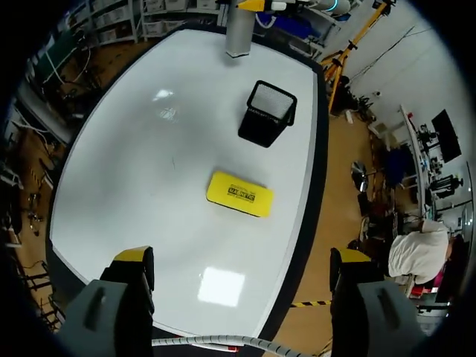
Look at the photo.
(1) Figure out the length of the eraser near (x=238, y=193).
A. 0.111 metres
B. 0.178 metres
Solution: A. 0.111 metres
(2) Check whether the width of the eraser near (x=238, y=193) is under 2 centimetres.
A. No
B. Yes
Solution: A. No
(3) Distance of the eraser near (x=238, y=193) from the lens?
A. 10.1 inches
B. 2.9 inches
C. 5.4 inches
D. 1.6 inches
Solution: A. 10.1 inches
